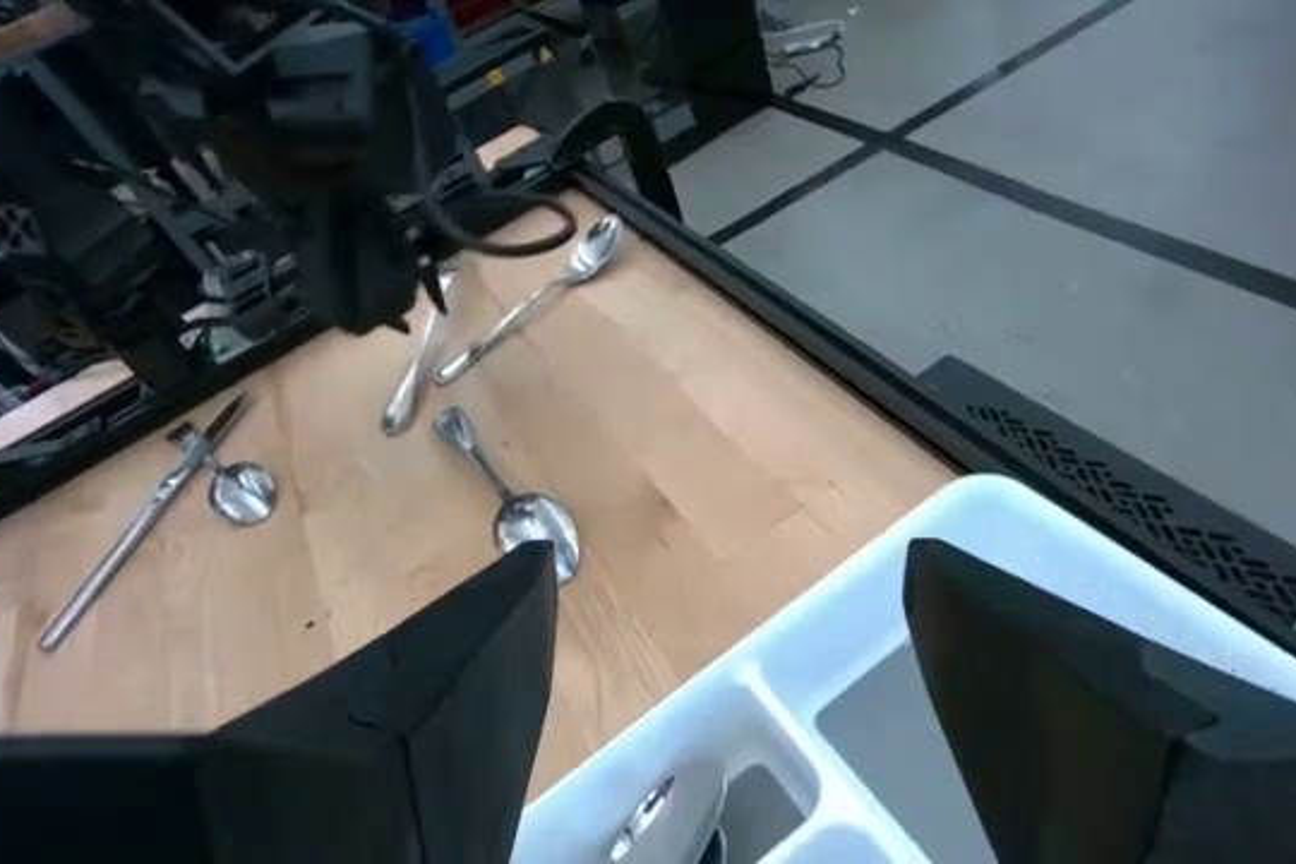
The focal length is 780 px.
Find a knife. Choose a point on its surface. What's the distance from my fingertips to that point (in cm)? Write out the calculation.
Where the fingertips would meet: at (733, 569), depth ≈ 10.9 cm
Knife: at (178, 478), depth ≈ 55.3 cm
Ahead = object depth − fingertip depth = 55.3 − 10.9 = 44.4 cm
Right of the fingertips ≈ -35.5 cm
Down from the fingertips ≈ 1.2 cm
Straight-line distance = √(ahead² + right² + down²) = √(44.4² + (-35.5)² + 1.2²) = 56.9 cm
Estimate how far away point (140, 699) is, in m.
0.425
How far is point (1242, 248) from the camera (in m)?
1.507
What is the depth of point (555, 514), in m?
0.412
